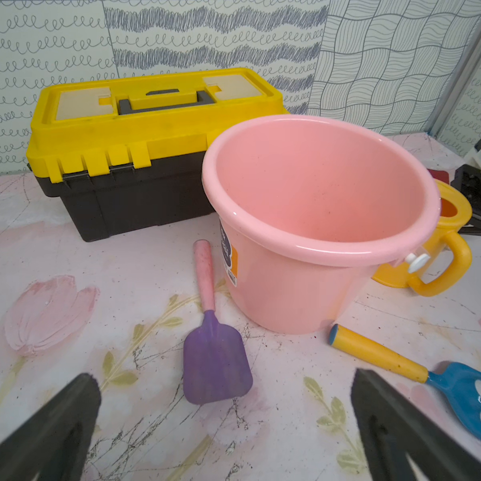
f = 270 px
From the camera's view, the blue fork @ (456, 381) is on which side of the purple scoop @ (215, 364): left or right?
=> right
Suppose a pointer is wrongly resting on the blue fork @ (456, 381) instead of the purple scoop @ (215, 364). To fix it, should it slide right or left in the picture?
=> left
